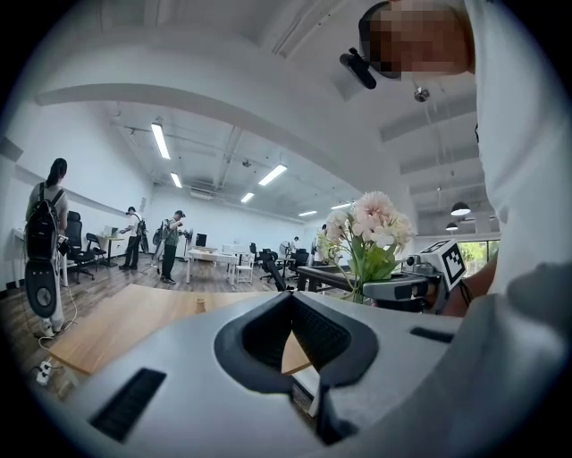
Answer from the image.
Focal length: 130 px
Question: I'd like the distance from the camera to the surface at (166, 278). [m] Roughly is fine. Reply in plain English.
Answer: Depth: 2.3 m.

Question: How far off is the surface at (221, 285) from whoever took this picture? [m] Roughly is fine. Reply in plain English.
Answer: Roughly 2.8 m from the viewpoint.

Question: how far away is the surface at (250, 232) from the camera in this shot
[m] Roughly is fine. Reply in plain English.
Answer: 5.7 m from the camera.

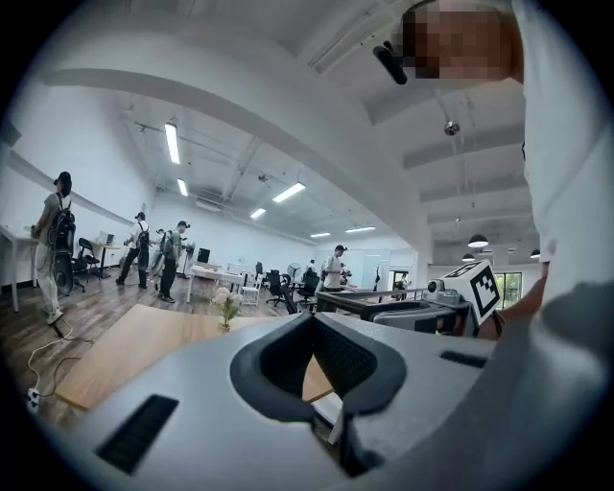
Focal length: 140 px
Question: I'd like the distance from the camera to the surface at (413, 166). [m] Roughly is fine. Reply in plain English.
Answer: Depth: 2.4 m.

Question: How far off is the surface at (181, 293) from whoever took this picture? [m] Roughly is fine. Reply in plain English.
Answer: Roughly 2.7 m from the viewpoint.

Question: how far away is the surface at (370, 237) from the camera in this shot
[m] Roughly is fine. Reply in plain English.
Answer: 5.4 m from the camera.

